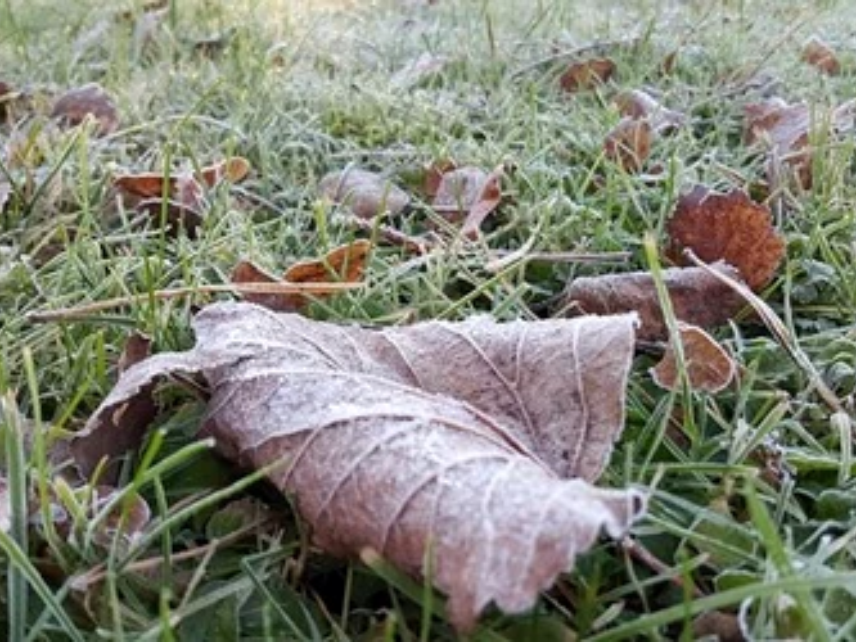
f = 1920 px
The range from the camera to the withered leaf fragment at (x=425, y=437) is 276 mm.
